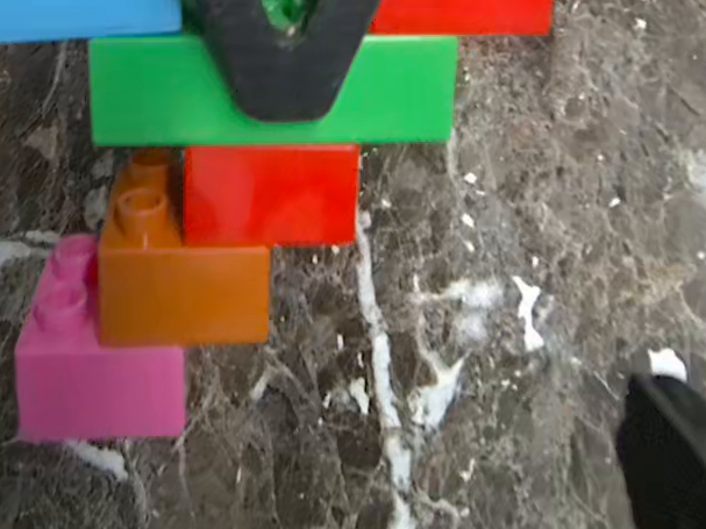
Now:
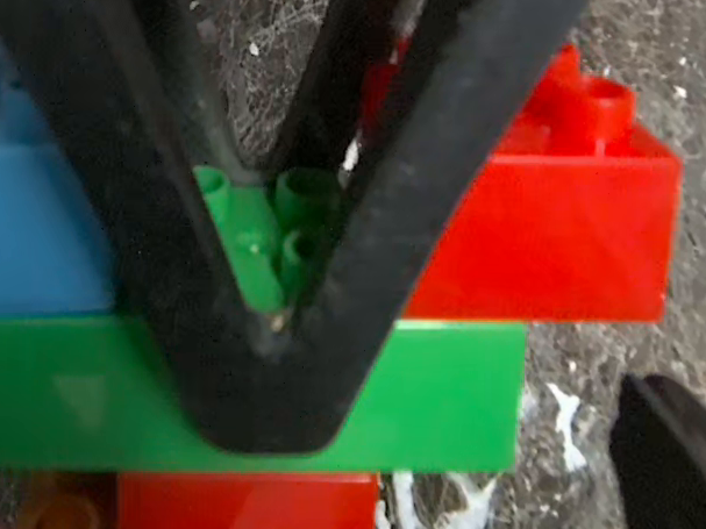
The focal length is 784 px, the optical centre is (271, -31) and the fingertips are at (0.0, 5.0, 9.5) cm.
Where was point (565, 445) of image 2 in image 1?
[526, 329]
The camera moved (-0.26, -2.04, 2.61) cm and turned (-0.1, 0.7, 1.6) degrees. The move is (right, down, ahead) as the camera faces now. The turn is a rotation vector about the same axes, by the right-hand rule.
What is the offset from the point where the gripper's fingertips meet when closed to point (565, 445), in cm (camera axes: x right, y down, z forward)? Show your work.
Match in image 1: (526, 329)
Lens distortion: small
Corrected for the turn = (526, 329) rotated by (0.1, -0.7, -1.6) degrees = (525, 319)
Disparity in y = 319 - 445 = -126 px
Pixels from centre = 319 - (-31) = 350 px
Depth = (focal length · move down - pixels from centre · move ahead) / disparity = (784 · (-2.04) - 350 · 2.61) / (-126) = (-1599.36 - 913.5) / (-126) = -2512.86 / (-126) = 19.9 cm
Right of the camera ≈ 7.5 cm
Down from the camera ≈ 11.4 cm
Offset = (right, down, depth) - fingertips = (7.5, 11.4, 19.9) - (0.0, 5.0, 9.5) = (7.5, 6.4, 10.4) cm
Between the fingers? no
